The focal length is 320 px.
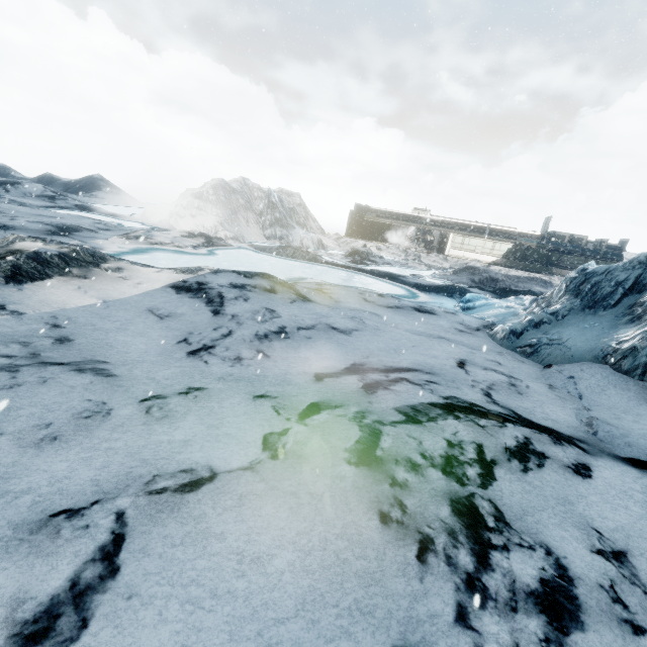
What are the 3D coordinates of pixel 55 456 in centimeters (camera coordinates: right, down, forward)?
(-308, 152, 371)

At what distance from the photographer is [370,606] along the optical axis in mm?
2766

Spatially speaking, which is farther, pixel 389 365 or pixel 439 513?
pixel 389 365

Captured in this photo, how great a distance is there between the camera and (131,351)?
6.73 m

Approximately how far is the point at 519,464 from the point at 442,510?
5.26 feet

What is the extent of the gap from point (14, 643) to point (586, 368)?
11450mm

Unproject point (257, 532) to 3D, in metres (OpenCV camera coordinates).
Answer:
(-0.67, 2.12, 3.29)

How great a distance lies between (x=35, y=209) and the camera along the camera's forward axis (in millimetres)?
23594

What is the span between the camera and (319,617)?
8.75 feet

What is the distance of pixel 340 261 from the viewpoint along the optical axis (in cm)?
2780

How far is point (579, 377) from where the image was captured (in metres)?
8.49

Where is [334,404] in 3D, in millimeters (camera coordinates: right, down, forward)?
(182, 1395, 5547)

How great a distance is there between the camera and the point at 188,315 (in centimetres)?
889

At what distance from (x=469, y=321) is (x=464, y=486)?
10.4 metres

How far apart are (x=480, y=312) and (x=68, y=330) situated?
50.1 ft

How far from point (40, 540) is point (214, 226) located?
2791 cm

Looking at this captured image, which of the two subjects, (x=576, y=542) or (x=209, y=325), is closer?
(x=576, y=542)

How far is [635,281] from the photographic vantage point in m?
10.3

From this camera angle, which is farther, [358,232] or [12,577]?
[358,232]

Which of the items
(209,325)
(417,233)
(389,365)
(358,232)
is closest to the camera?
(389,365)

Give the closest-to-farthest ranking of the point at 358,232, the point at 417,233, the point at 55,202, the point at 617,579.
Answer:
the point at 617,579, the point at 55,202, the point at 358,232, the point at 417,233

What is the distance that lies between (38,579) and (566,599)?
4495mm

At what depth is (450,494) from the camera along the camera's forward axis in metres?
3.82
